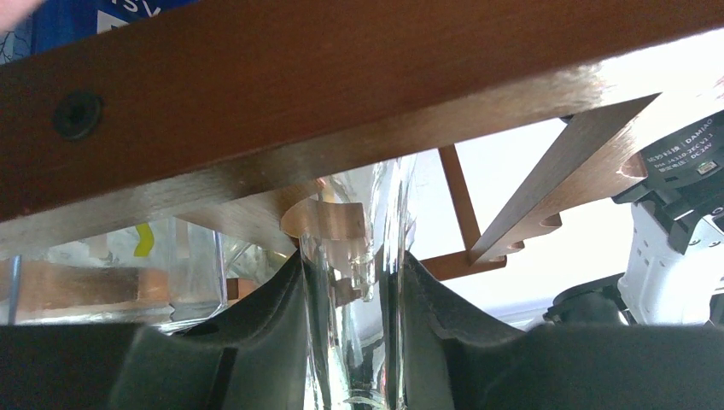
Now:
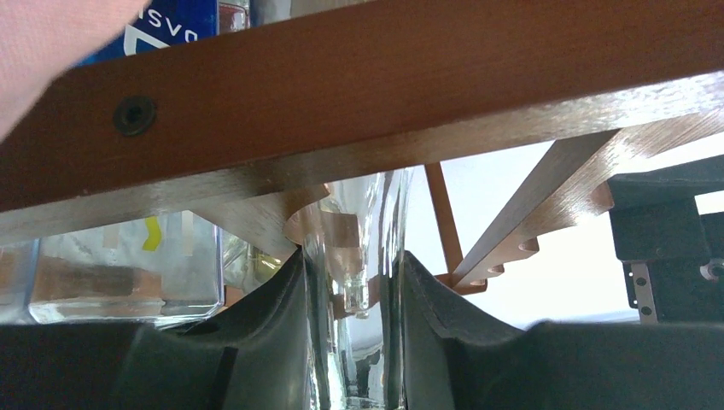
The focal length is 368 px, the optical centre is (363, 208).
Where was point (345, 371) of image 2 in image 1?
[350, 361]
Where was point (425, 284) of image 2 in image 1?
on the gripper
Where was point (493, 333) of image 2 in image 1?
on the gripper
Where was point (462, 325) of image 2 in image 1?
on the gripper
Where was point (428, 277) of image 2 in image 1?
on the gripper
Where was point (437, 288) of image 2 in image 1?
on the gripper
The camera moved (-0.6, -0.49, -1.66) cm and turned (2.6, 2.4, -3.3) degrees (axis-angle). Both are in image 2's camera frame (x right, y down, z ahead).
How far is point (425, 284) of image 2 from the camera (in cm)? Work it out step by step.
Same point in image 1: it moves with the camera, so can't triangulate
Depth by eye ~ 10.3 cm
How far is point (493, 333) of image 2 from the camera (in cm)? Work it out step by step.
Same point in image 1: it moves with the camera, so can't triangulate
Depth by eye ~ 6.7 cm
